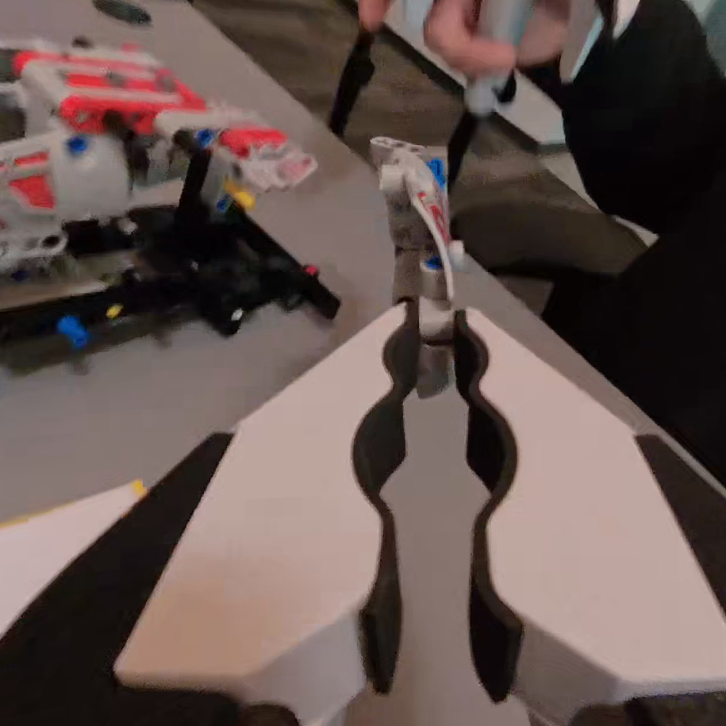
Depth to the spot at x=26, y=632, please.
It's 0.073 m away.
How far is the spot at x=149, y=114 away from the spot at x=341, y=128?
Just about 0.924 m.
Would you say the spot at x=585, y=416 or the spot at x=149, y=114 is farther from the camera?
The spot at x=149, y=114, it's more distant.
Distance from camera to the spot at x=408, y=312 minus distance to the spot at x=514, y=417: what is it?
0.032 m farther.
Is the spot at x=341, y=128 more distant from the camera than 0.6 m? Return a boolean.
true
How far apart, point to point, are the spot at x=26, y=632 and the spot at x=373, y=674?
They're about 0.038 m apart.
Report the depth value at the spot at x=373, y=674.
0.074 m.
